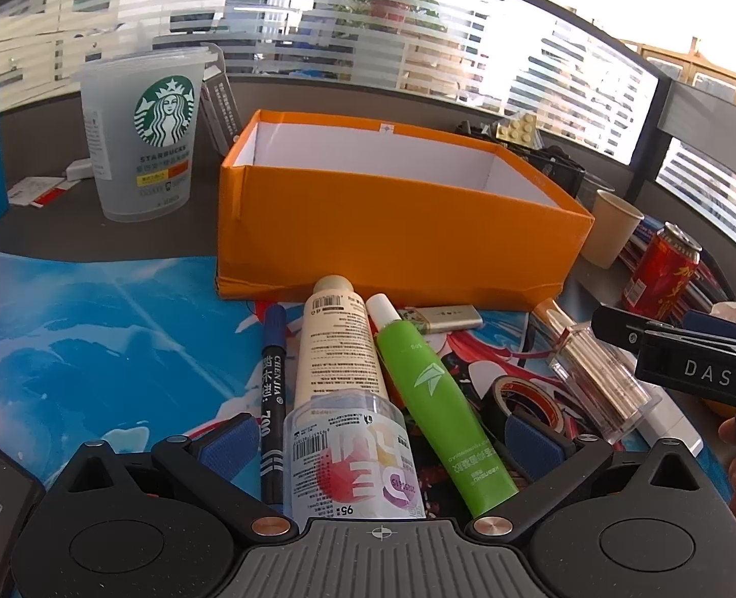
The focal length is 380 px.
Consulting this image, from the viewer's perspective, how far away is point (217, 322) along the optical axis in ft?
0.816

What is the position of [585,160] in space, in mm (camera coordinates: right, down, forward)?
(382, -254, 560)

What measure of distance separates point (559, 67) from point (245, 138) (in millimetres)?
497

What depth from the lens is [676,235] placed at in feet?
0.978

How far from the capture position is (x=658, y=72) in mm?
452

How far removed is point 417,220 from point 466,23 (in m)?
0.393

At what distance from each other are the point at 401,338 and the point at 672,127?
69.9 centimetres

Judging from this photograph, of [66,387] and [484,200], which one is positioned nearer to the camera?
[66,387]

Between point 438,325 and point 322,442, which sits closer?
point 322,442

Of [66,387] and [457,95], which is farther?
[457,95]

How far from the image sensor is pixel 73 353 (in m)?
0.198

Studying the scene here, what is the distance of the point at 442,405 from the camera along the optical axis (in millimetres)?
198

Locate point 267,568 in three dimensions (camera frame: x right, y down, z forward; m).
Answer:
(-0.016, 0.042, 0.047)

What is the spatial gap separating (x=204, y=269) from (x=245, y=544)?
0.894ft

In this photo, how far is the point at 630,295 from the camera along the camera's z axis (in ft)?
1.180

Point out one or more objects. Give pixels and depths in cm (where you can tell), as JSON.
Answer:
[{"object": "clear perfume bottle", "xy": [596, 375]}, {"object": "green tube", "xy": [439, 400], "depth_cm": 20.0}, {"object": "cream bottle", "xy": [337, 349], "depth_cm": 20.9}, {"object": "tape roll", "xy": [525, 405]}, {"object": "blue marker", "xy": [271, 380], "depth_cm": 20.7}, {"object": "open orange box", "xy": [398, 233], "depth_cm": 25.2}]

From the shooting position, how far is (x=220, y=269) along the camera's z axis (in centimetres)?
25.4

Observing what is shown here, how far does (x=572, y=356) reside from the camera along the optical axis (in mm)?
249
